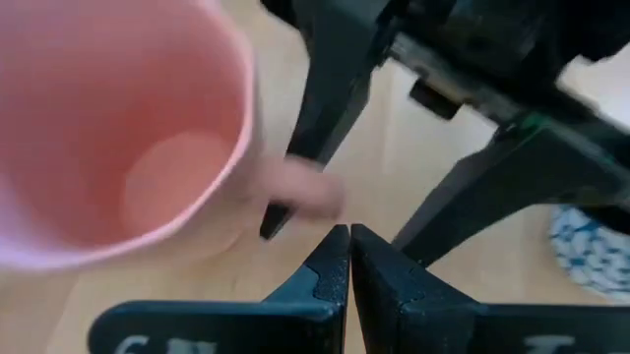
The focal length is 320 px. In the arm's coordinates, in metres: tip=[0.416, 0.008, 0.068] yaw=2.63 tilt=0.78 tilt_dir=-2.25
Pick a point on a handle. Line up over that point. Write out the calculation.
Handle: pixel (307, 192)
Spot straight below the gripper: (316, 267)
Error right in the picture ≈ -0.015 m
Error up in the picture ≈ 0.011 m
Picture right, in the arm's axes = (cos(yaw), sin(yaw)) = (cos(2.63), sin(2.63)) = (-0.872, 0.490)
Picture up, in the arm's axes = (-sin(yaw), cos(yaw)) = (-0.490, -0.872)
Move = error right · picture right + error up · picture up = -0.015 · (-0.872, 0.490) + 0.011 · (-0.490, -0.872) = (0.008, -0.017) m
Goal = tip + move = (0.416, 0.008) + (0.008, -0.017) = (0.424, -0.009) m
Length of the move = √(0.008² + (-0.017)²) = 0.019 m
Already lined up (within 0.02 m)? 0.019 < 0.02, so yes
